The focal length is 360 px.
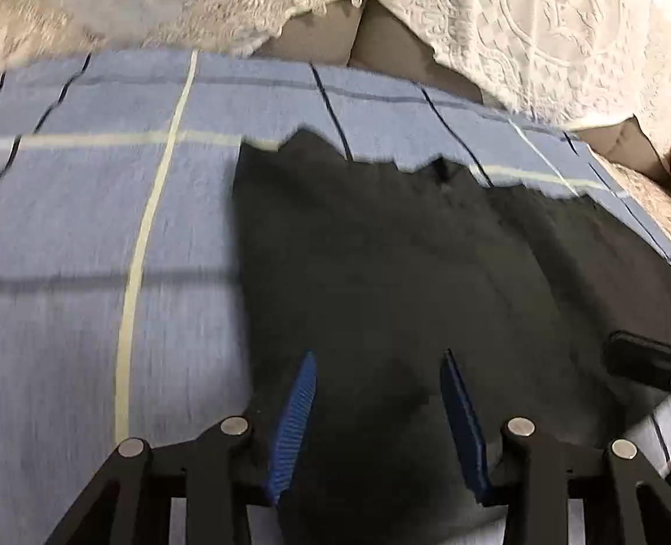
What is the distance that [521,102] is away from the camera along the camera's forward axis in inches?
21.70

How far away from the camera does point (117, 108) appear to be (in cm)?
29.1

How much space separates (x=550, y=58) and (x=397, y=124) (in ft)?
1.370

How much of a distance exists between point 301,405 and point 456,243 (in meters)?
0.148

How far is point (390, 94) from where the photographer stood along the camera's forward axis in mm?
460

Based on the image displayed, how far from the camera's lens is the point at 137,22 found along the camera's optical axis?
0.354 meters

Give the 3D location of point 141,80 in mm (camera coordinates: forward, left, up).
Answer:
(343, 241, 225)

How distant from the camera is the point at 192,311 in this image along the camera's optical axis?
0.175 metres

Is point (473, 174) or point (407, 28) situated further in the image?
point (407, 28)

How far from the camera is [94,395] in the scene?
129 mm

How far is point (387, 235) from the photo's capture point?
194 millimetres

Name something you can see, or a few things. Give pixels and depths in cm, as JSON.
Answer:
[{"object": "black garment", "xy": [411, 284], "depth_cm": 17.0}]

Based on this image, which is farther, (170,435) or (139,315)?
(139,315)

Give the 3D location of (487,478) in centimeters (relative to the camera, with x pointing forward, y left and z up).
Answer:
(6.0, -3.0, -4.3)

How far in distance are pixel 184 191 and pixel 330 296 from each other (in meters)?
0.147

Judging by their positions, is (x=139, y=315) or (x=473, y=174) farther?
(x=473, y=174)

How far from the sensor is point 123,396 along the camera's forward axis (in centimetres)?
13.4

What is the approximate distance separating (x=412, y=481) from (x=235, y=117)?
1.102 feet
